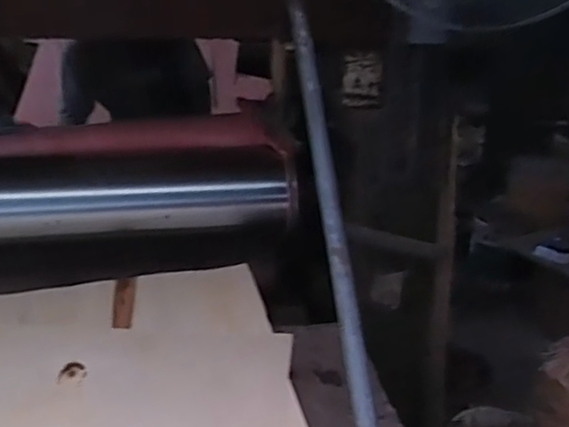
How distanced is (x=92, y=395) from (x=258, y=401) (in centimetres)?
28.1

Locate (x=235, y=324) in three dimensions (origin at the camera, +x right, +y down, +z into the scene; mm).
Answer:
(-96, 222, 1175)

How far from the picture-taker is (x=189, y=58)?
2.377 metres

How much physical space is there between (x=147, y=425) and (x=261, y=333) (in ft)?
0.986

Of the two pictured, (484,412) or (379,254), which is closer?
(379,254)

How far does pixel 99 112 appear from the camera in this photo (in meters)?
2.513

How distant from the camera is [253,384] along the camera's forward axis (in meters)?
1.013

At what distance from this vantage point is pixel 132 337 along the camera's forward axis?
3.744 ft

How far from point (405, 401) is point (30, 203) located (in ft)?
3.284

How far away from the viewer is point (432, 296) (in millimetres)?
1329

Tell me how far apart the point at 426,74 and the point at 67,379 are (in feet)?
2.814

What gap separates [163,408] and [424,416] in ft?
2.334

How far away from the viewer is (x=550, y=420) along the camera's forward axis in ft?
6.262

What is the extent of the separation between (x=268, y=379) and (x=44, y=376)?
1.288 feet

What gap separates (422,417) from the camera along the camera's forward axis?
1396 millimetres

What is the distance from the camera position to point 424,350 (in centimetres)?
136.5

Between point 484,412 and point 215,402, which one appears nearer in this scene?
point 215,402

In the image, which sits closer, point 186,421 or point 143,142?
point 186,421

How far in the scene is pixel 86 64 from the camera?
2390mm

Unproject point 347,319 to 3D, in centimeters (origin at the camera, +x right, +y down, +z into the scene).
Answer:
(9.5, 16.0, 88.1)

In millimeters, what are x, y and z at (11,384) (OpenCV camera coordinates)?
(-465, 294, 1007)

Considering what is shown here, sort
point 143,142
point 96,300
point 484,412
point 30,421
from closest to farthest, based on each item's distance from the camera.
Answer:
point 30,421
point 96,300
point 143,142
point 484,412

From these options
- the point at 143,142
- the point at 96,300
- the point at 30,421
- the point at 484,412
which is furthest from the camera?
the point at 484,412
